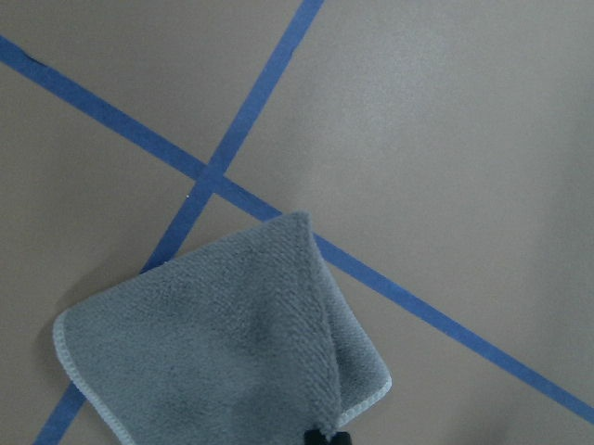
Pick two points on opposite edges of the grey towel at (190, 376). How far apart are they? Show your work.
True span ≈ 13.2 cm
Edge pixels: (101, 416), (348, 306)
Span in the image = √((348 − 101)² + (416 − 306)²) = 270 px
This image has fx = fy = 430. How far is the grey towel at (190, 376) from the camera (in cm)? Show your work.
Distance from the camera = focal length × true span ÷ span in the image = 430 × 13.2 ÷ 270 = 21.0 cm
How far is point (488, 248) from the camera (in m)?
0.280
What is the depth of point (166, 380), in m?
0.205
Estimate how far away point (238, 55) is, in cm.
22.7
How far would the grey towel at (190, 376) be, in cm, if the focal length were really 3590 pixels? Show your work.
Distance from the camera = focal length × true span ÷ span in the image = 3590 × 13.2 ÷ 270 = 175.5 cm
